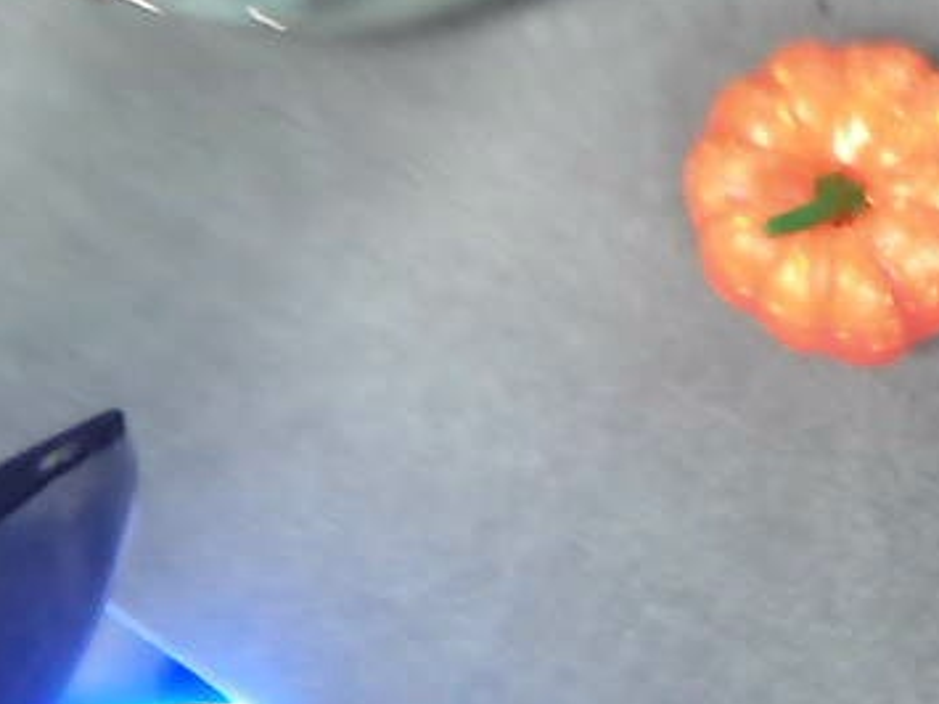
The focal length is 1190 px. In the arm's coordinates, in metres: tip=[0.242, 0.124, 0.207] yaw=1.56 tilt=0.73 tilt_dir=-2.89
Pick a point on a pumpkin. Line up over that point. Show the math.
Pumpkin: pixel (855, 197)
Where the gripper would land: (714, 544)
Error right in the picture: about 0.041 m
Error up in the picture: about 0.075 m
Picture right, in the arm's axes = (cos(yaw), sin(yaw)) = (cos(1.56), sin(1.56)) = (0.011, 1.000)
Picture up, in the arm's axes = (-sin(yaw), cos(yaw)) = (-1.000, 0.011)
Move = error right * picture right + error up * picture up = 0.041 * (0.011, 1.000) + 0.075 * (-1.000, 0.011) = (-0.075, 0.042) m
New position = tip + move = (0.242, 0.124) + (-0.075, 0.042) = (0.167, 0.166) m
Length of the move = sqrt((-0.075)^2 + 0.042^2) = 0.086 m
Lined up before moving (within 0.02 m)? 0.086 >= 0.02, so no
